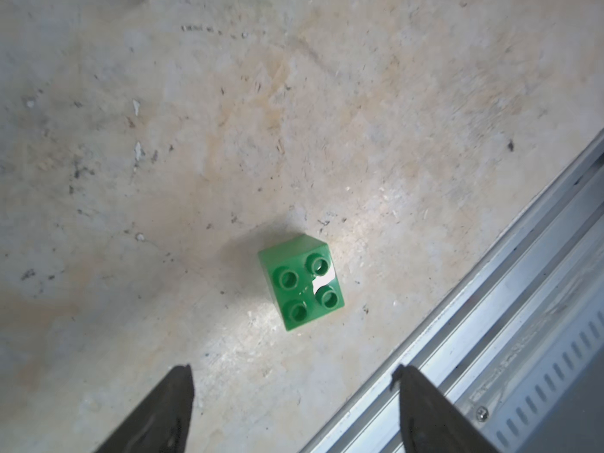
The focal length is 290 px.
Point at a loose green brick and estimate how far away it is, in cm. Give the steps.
Position in the image: (301, 284)
Opposite edges: (272, 291), (334, 268)
Size in pixels = sqrt((334 - 272)^2 + (291 - 268)^2) = 66 px
Actual size: about 3.1 cm
Distance from the camera = focal length * actual size / size in pixels = 290 * 3.1 / 66 = 13.6 cm
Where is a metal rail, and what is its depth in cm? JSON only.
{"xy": [534, 295], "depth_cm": 21.7}
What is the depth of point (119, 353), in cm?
15.3
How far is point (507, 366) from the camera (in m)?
0.212
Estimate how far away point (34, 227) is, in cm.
14.2
